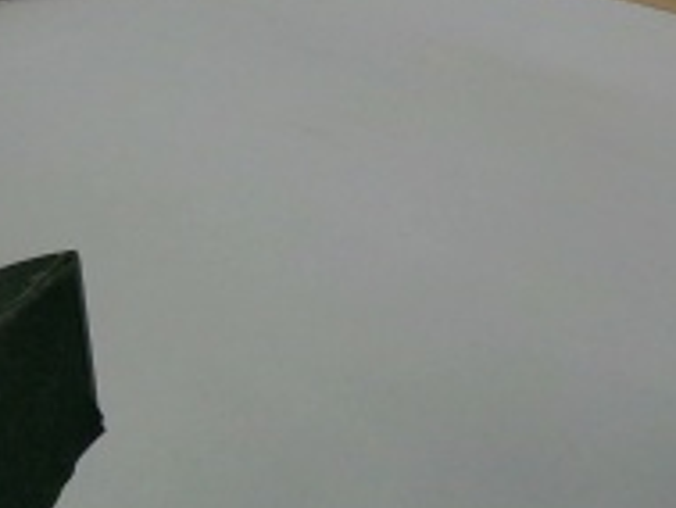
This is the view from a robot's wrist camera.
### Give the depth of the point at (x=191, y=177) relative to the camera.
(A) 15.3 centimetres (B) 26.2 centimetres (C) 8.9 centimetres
B

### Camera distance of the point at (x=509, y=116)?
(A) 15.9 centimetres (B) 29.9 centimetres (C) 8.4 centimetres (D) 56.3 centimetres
B

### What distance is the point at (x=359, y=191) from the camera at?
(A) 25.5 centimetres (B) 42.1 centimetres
A

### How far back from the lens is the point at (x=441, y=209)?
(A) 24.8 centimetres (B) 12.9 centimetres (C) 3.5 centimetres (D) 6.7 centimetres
A

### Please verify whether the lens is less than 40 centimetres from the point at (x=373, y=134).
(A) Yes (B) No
A

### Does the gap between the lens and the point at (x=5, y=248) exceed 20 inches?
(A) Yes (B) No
B

